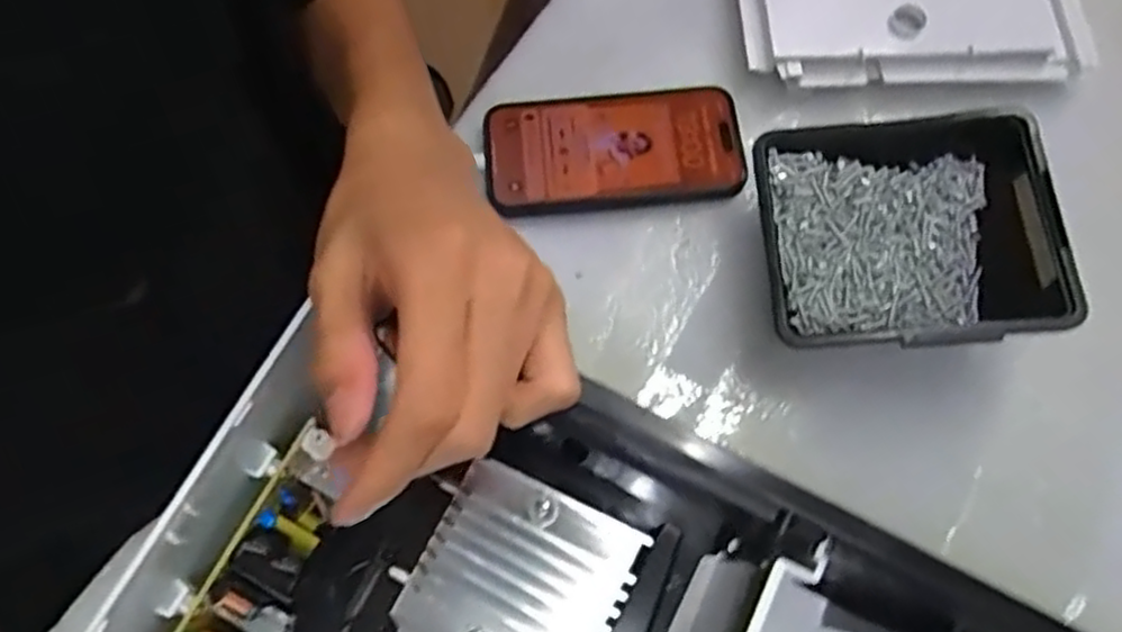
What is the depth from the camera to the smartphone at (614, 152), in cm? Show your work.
Edge pixels: (485, 162), (740, 140)
Actual size across the view ≈ 14.8 cm
Apparent size = √((740 − 485)² + (162 − 140)²) = 256 px
Focal length ≈ 780 px
Depth = focal length × actual size / apparent size = 780 × 14.8 / 256 = 45.1 cm
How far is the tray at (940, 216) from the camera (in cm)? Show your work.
Edge pixels: (761, 228), (1066, 228)
Actual size across the view ≈ 15.8 cm
Apparent size = 1066 − 761 = 305 px
Depth = focal length × actual size / apparent size = 780 × 15.8 / 305 = 40.4 cm
